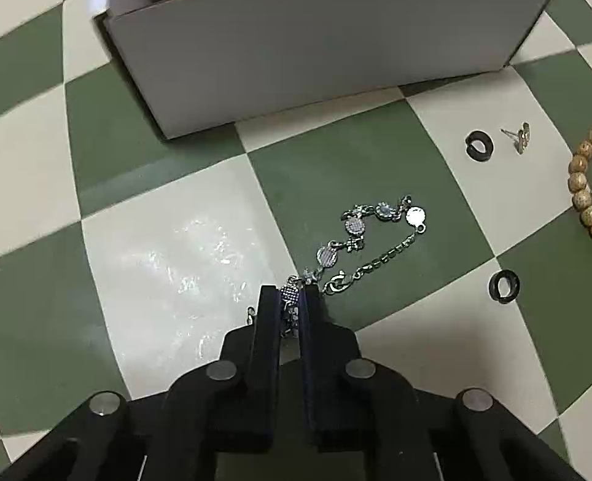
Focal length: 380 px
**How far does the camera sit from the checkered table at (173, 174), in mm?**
I'd estimate 140 mm.

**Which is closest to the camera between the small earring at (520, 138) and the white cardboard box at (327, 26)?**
Should be the white cardboard box.

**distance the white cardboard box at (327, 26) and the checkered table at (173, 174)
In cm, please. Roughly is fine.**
Approximately 8 cm.

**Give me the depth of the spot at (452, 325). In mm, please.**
It's about 129 mm away.

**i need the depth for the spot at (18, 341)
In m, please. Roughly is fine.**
0.12 m from the camera.

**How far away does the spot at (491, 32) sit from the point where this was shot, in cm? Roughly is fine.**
About 13 cm from the camera.

